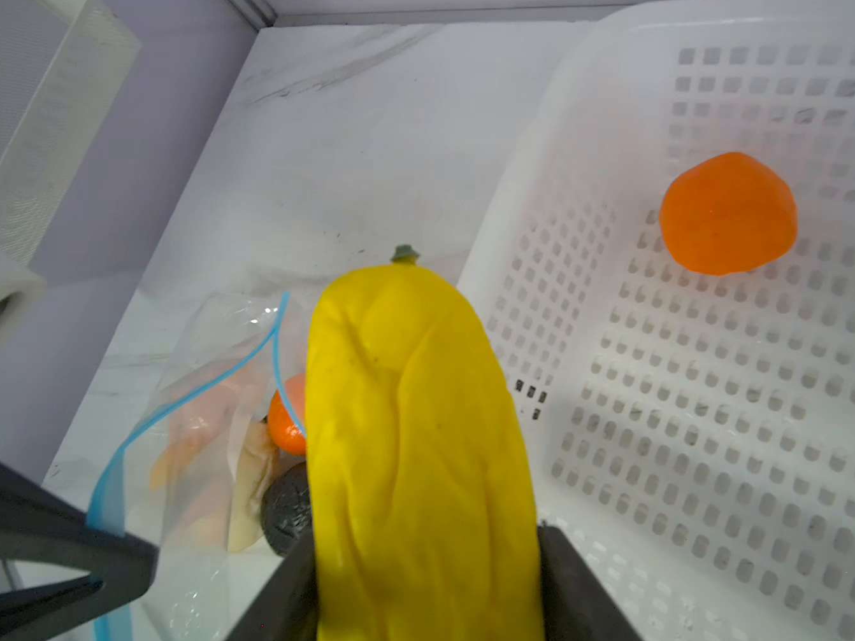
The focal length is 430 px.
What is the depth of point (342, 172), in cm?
42.9
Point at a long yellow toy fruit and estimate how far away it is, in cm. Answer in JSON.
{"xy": [404, 438], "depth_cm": 7.8}
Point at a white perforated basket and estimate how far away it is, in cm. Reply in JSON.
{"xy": [524, 200], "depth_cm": 20.9}
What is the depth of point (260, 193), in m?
0.485
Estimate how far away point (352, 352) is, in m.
0.085
